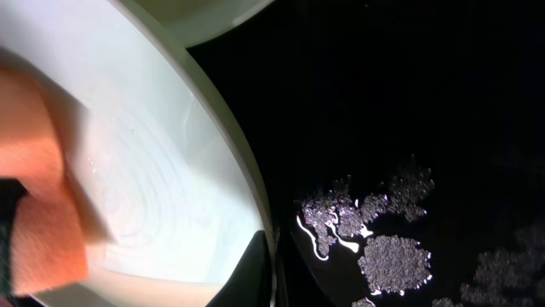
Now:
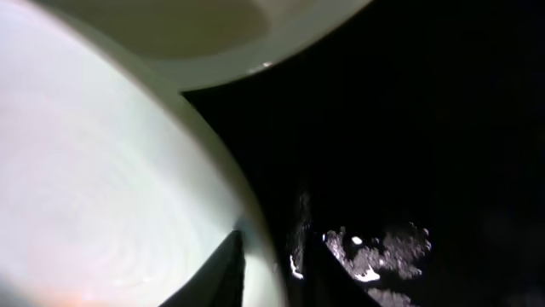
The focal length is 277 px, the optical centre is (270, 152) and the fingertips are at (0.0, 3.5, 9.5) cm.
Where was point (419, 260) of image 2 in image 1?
[423, 200]
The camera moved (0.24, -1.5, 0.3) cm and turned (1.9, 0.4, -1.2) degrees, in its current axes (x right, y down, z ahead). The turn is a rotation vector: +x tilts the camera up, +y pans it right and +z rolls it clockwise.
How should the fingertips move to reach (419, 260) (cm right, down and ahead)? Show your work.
Same point in image 1: (423, 200)
Lens distortion: small
Without the rotation = (423, 200) rotated by (-1.9, -0.4, 1.2) degrees = (420, 213)
Disparity in y = 213 - 260 = -47 px
Pixels from centre = 213 - 152 = 61 px
Depth = (focal length × move down - pixels from centre × move ahead) / disparity = (277 × (-1.5) - 61 × 0.3) / (-47) = (-415.5 - 18.3) / (-47) = -433.8 / (-47) = 9.2 cm
Right of the camera = (x - centre x) × depth / focal length = (419 - 270) × 9.2 / 277 = 4.9 cm
Down from the camera = (y - centre y) × depth / focal length = (260 - 152) × 9.2 / 277 = 3.6 cm
From the fingertips = (right, down, depth) - fingertips = (4.9, 3.6, 9.2) - (0.0, 3.5, 9.5) = (4.9, 0.1, -0.3) cm
Would the fingertips close on that exact spot? no
